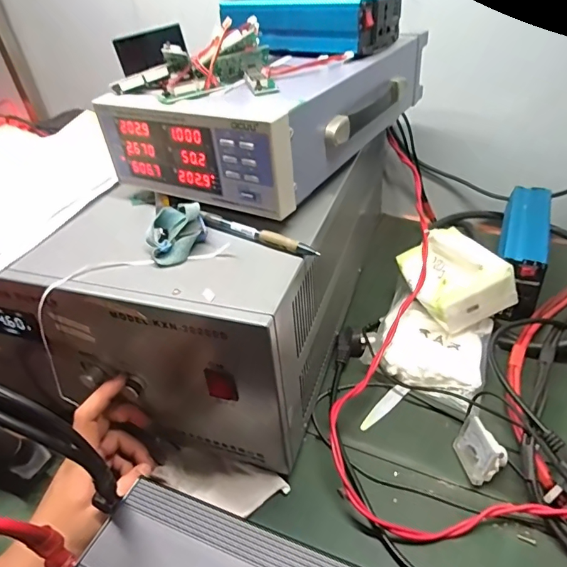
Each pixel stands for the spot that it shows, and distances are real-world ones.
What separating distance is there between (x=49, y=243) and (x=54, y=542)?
264 mm

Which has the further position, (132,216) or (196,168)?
(132,216)

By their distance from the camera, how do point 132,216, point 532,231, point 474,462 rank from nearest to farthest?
point 474,462
point 132,216
point 532,231

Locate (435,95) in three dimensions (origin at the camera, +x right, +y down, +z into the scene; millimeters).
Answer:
(272, -335, 781)

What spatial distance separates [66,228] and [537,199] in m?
0.619

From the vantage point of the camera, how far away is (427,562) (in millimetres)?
366

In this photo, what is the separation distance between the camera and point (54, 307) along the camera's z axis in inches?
15.10

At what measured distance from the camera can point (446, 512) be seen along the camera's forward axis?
399 millimetres

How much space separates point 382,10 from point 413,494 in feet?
1.624

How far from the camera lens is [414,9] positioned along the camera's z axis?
66.4cm

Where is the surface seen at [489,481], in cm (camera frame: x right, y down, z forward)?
(19.6, 18.8, 41.5)

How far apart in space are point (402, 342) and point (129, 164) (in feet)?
1.198

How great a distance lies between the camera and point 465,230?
753mm

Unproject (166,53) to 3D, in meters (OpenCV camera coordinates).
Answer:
(-0.112, -0.220, 0.420)

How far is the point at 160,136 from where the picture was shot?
1.334 feet

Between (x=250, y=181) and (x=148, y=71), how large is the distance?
17.1 centimetres

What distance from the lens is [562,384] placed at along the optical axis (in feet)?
1.661

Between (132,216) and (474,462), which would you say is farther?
(132,216)

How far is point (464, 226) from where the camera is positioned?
2.477 ft

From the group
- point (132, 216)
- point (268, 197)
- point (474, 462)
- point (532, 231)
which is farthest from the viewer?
point (532, 231)

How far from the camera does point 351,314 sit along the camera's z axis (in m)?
0.614

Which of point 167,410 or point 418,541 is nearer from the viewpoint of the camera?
point 418,541

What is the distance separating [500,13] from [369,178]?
34.9cm
